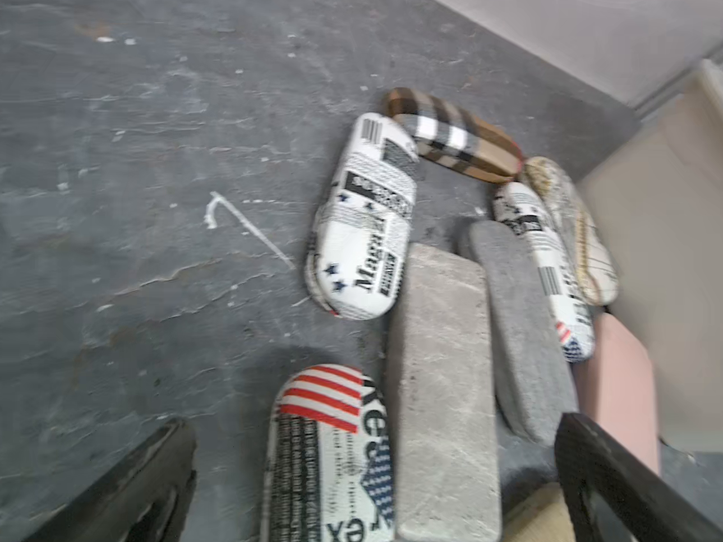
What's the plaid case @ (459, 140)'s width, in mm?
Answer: Approx. 55 millimetres
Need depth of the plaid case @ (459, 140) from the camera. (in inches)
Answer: Approx. 13.5 inches
